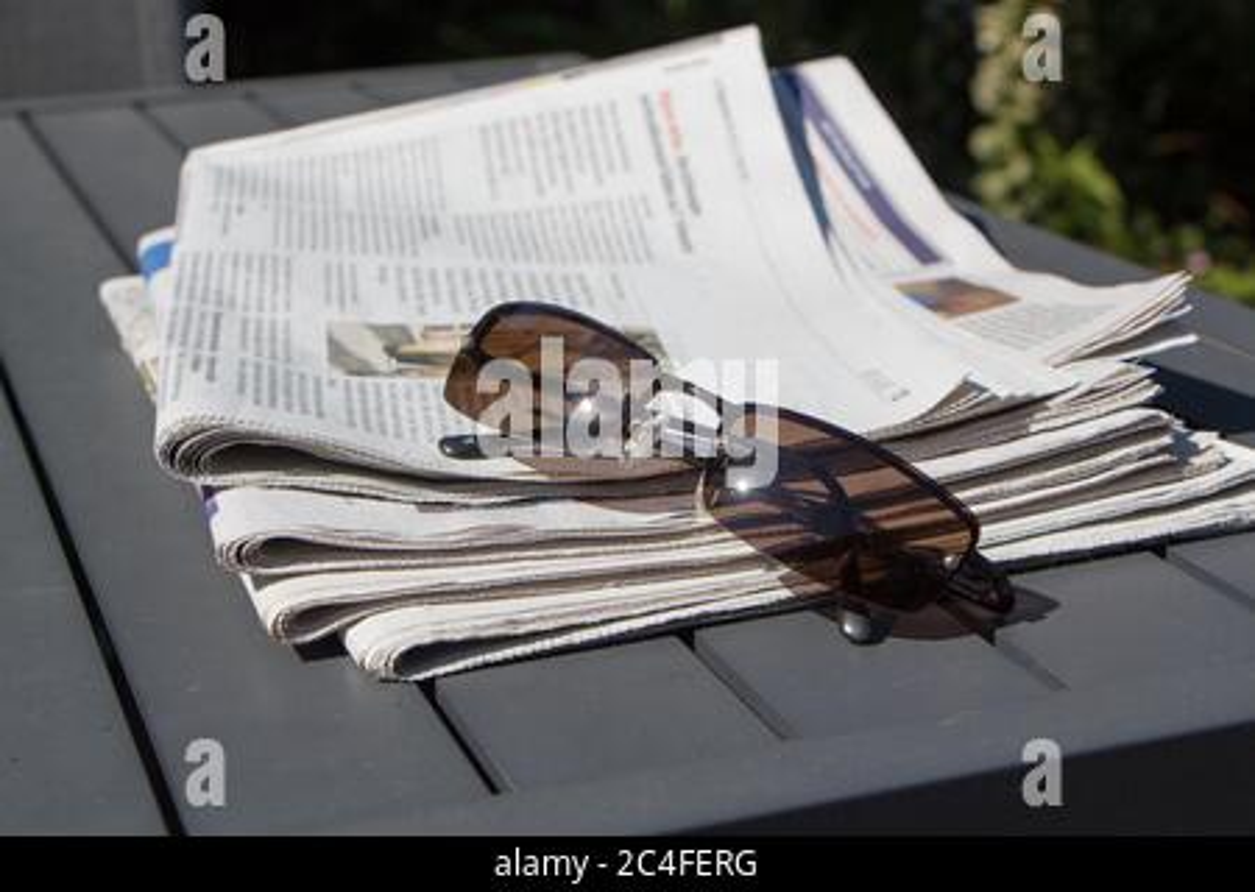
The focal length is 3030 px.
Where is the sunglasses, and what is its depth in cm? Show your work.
Pixel: (726, 464)
Endpoints: (464, 347), (1010, 597)
Size in pixels = √((1010 - 464)² + (597 - 347)²) = 601 px
True size ≈ 13.5 cm
Distance from the camera = focal length · true size / size in pixels = 3030 · 13.5 / 601 = 68.1 cm
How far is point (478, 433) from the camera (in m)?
0.73
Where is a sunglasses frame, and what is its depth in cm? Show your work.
Pixel: (720, 447)
Endpoints: (475, 324), (999, 575)
Size in pixels = √((999 - 475)² + (575 - 324)²) = 581 px
True size ≈ 13.3 cm
Distance from the camera = focal length · true size / size in pixels = 3030 · 13.3 / 581 = 69.4 cm
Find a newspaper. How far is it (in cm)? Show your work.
Pixel: (508, 229)
Endpoints: (174, 296), (1044, 372)
Size in pixels = √((1044 - 174)² + (372 - 296)²) = 873 px
True size ≈ 24.7 cm
Distance from the camera = focal length · true size / size in pixels = 3030 · 24.7 / 873 = 85.7 cm
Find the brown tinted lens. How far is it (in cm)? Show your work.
Pixel: (843, 514)
Endpoints: (718, 466), (960, 561)
Size in pixels = √((960 - 718)² + (561 - 466)²) = 260 px
True size ≈ 5.8 cm
Distance from the camera = focal length · true size / size in pixels = 3030 · 5.8 / 260 = 67.6 cm
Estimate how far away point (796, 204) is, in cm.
88.0
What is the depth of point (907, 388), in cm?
73.4
